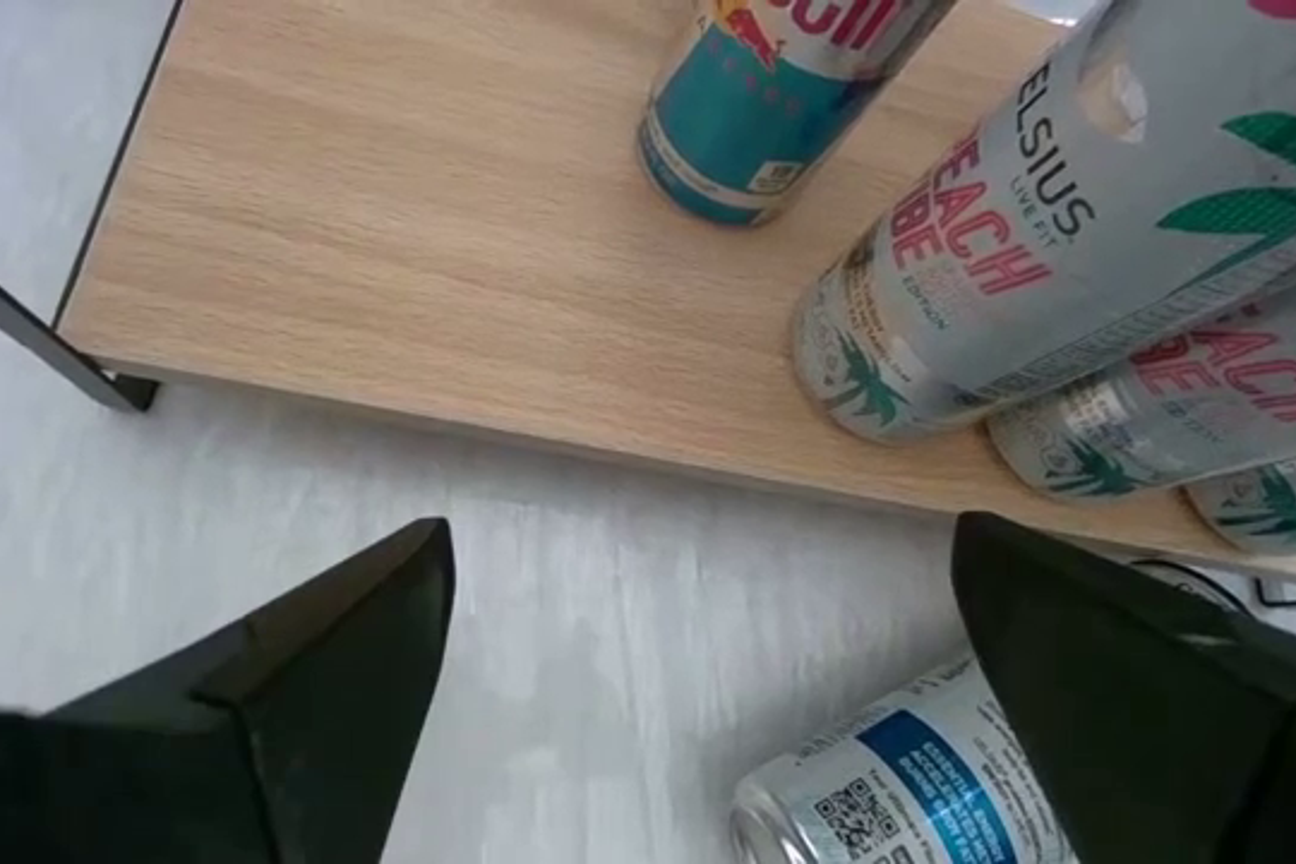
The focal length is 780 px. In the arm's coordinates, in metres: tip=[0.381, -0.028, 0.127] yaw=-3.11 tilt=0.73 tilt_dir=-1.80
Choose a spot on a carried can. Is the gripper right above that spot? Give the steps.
Carried can: pixel (1268, 385)
Where the gripper would land: (564, 640)
Gap right in the picture ~ 0.122 m
Gap up in the picture ~ 0.041 m
Picture right, in the arm's axes = (cos(yaw), sin(yaw)) = (cos(-3.11), sin(-3.11)) = (-1.000, -0.032)
Picture up, in the arm's axes = (-sin(yaw), cos(yaw)) = (0.032, -1.000)
Move = gap right * picture right + gap up * picture up = 0.122 * (-1.000, -0.032) + 0.041 * (0.032, -1.000) = (-0.121, -0.045) m
Target = tip + move = (0.381, -0.028) + (-0.121, -0.045) = (0.260, -0.073) m
Length of the move = sqrt((-0.121)**2 + (-0.045)**2) = 0.129 m
Lined up (within 0.02 m)? 0.129 >= 0.02, so no
